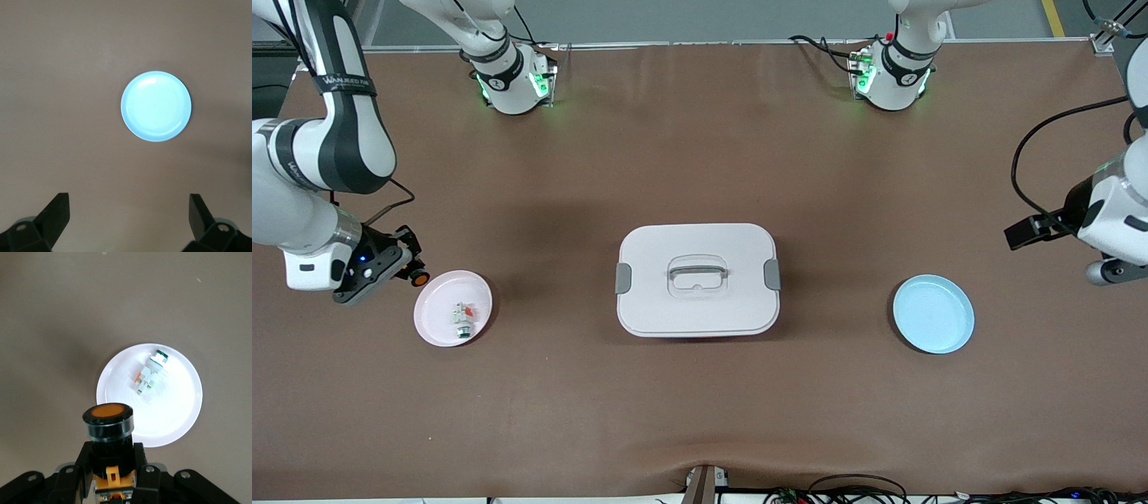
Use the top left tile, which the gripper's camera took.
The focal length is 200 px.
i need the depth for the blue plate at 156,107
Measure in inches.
approximately 21.4 inches
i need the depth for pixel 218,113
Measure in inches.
approximately 20.3 inches
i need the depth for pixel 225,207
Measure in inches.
approximately 21.9 inches
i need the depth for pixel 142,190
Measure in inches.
approximately 23.9 inches
